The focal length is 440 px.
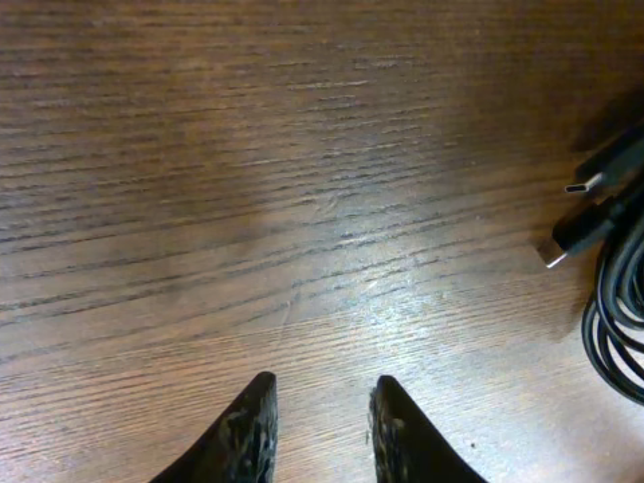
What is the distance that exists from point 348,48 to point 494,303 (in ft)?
0.334

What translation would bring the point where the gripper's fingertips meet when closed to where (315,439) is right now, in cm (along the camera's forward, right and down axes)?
(6.1, -0.4, 3.7)

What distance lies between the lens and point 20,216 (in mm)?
85

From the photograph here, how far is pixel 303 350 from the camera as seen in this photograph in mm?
129

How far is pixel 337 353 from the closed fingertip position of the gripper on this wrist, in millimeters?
40

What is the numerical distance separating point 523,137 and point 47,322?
12.5cm

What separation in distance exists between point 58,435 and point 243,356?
0.169ft

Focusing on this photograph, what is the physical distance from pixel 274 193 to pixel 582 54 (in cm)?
8.5

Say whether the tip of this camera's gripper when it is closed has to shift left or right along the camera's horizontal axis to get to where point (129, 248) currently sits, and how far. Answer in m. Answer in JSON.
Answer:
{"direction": "left", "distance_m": 0.043}

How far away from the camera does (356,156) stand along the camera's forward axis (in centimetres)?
10.1

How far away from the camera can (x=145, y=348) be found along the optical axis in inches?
4.33

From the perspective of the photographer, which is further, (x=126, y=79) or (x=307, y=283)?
(x=307, y=283)

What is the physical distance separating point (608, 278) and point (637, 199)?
31 mm

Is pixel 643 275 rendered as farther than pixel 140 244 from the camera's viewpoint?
Yes

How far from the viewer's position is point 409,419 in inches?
2.82

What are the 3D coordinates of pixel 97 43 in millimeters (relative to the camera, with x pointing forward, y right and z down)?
(74, -38, -33)

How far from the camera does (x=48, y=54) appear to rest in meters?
0.073

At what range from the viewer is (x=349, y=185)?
105 mm

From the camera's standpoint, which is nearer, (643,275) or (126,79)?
(126,79)

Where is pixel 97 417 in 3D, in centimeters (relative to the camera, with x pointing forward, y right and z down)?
(11.7, -6.0, 4.7)

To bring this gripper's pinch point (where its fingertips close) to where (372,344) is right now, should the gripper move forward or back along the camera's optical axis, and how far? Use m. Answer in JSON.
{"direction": "forward", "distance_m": 0.043}

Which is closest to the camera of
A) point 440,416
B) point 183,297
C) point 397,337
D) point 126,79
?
point 126,79

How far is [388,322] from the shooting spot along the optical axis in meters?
0.136

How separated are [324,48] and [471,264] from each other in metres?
0.081

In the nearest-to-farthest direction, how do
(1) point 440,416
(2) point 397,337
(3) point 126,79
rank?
(3) point 126,79 < (2) point 397,337 < (1) point 440,416

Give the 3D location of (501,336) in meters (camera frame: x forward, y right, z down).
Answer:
(0.161, 0.067, 0.036)

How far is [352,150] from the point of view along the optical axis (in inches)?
3.95
